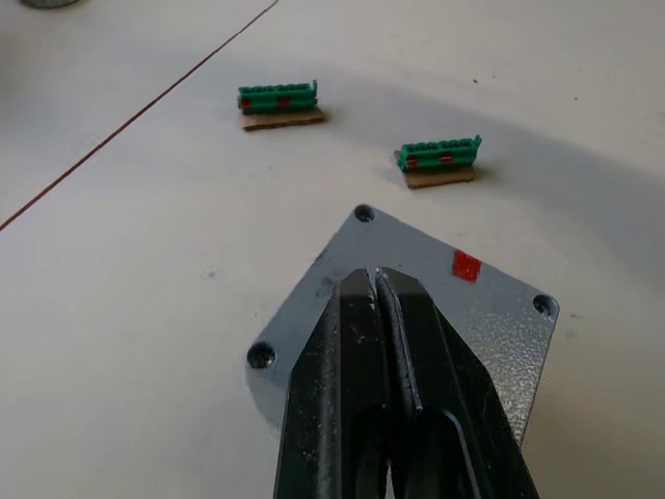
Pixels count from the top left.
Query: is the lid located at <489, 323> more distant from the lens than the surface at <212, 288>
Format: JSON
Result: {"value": false}
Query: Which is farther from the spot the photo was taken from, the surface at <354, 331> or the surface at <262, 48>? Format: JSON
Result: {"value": "surface at <262, 48>"}
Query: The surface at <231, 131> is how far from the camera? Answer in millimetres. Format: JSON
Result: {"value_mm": 240}
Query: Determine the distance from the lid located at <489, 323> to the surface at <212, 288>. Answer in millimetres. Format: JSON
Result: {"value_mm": 115}
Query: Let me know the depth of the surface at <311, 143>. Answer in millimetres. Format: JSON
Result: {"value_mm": 242}
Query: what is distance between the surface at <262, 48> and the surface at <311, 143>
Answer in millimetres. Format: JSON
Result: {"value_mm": 102}
